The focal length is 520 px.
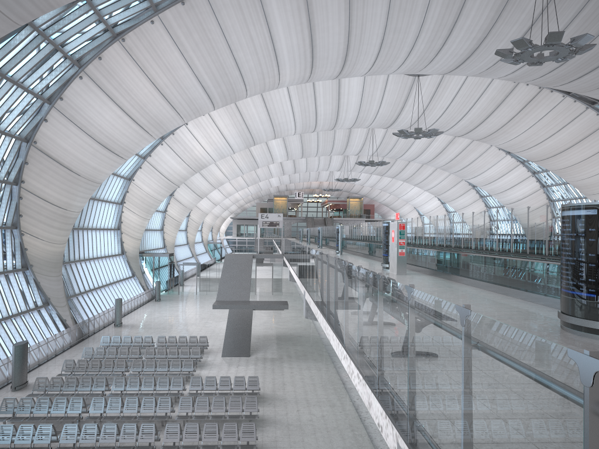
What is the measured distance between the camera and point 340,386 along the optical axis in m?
21.6

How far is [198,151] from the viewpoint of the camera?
150ft

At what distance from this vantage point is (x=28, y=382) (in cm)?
2131

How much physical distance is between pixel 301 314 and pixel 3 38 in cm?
2799

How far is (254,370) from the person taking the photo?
23.9 m

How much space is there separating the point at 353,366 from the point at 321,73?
1103 inches

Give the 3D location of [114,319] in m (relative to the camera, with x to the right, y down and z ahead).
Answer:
(-13.04, 6.70, 36.54)

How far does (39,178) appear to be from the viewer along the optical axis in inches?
1057

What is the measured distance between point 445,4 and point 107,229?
30.5 meters

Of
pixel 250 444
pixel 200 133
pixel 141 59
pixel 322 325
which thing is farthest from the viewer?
pixel 200 133

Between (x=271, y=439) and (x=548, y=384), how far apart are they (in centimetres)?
1557

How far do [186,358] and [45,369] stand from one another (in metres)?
6.29

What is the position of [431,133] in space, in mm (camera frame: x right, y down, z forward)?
(10237, -7073, 40082)

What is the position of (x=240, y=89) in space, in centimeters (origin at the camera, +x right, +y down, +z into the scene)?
(-346, -789, 3022)

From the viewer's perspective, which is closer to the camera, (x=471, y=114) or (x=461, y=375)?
(x=461, y=375)

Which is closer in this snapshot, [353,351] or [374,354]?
[374,354]

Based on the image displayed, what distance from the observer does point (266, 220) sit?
33.1 m

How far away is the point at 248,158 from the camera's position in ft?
210

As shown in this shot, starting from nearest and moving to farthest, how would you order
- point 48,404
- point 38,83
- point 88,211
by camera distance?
point 48,404, point 38,83, point 88,211

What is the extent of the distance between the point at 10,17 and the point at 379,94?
33.9 meters

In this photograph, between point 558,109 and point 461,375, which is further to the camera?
point 558,109

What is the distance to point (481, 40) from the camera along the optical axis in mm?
28901

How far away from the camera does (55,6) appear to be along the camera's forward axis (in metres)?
15.6
